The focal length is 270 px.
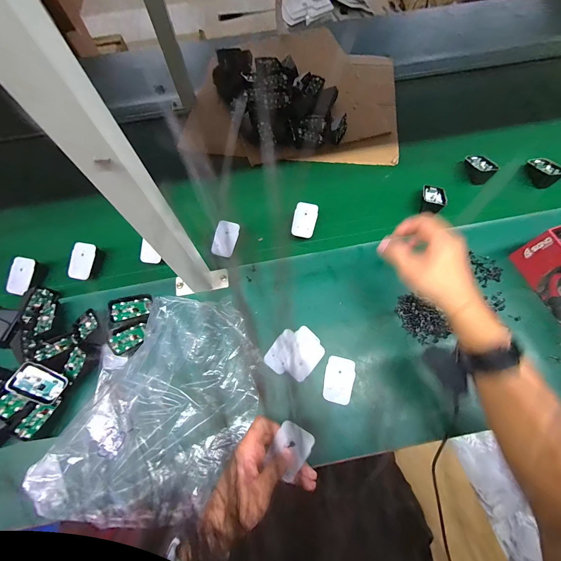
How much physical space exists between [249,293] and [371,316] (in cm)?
22.3

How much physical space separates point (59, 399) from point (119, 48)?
246.2cm

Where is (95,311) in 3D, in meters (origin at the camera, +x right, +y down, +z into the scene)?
(-0.324, 0.054, 0.467)

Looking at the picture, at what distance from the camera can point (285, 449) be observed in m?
0.327

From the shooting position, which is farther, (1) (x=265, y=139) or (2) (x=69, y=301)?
(1) (x=265, y=139)

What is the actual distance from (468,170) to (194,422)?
747 mm

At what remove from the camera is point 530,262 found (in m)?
0.479

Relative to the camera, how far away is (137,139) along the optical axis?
715 millimetres

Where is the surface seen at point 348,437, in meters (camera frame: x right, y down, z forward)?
(0.102, 0.236, 0.399)

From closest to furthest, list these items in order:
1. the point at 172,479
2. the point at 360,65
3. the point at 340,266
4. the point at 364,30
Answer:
1. the point at 172,479
2. the point at 340,266
3. the point at 360,65
4. the point at 364,30

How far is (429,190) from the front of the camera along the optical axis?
0.564 metres

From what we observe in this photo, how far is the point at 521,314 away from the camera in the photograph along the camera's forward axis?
467 mm

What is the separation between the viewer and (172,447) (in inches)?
15.72

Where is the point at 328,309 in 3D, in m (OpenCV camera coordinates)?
(0.087, 0.052, 0.481)

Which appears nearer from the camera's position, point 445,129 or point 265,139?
point 265,139

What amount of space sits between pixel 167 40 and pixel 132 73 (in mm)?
847

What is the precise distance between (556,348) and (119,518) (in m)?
0.715

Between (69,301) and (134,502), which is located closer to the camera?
(134,502)

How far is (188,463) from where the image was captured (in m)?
0.391

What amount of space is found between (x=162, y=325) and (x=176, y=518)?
0.270 m

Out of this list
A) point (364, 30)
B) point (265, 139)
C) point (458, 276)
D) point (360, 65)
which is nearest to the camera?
point (458, 276)

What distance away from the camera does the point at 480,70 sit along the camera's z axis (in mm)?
796

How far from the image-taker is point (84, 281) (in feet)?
1.657
